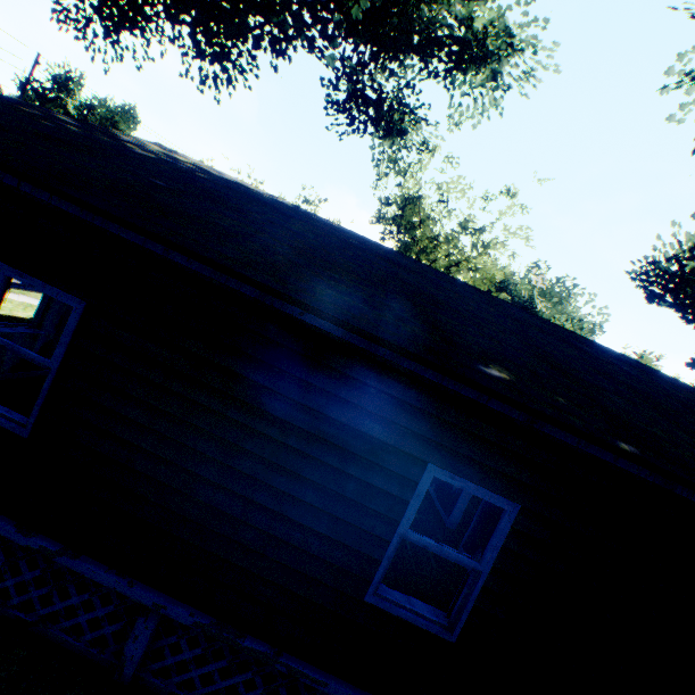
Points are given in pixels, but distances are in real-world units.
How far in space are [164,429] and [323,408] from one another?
1.71 meters

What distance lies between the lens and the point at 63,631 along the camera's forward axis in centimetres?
402

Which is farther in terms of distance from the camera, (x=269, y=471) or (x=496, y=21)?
(x=496, y=21)

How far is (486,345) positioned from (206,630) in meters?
4.08

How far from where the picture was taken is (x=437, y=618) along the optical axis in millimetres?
3875

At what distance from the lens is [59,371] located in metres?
3.87

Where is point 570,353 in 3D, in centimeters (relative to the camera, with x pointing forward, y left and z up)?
(543, -332, -9)

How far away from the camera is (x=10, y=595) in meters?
4.24

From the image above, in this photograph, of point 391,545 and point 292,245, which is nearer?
point 391,545

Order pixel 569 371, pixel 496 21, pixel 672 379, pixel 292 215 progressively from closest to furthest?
pixel 569 371 < pixel 292 215 < pixel 672 379 < pixel 496 21

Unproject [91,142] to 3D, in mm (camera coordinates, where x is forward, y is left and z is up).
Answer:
(4860, 3412, 2726)

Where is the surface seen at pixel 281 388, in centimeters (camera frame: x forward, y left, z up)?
(381, 69, -43)

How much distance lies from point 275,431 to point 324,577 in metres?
1.62

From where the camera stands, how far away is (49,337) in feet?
24.1

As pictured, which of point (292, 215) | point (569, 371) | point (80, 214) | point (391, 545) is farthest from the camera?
point (292, 215)

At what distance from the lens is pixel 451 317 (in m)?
4.08

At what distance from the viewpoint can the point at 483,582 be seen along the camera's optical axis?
12.4 feet

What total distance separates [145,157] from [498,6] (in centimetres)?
2407

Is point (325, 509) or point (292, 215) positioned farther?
point (292, 215)

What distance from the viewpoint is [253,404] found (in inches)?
150

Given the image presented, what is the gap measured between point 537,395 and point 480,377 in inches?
21.0

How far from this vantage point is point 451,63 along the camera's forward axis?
2132cm

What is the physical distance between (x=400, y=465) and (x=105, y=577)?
10.8 ft
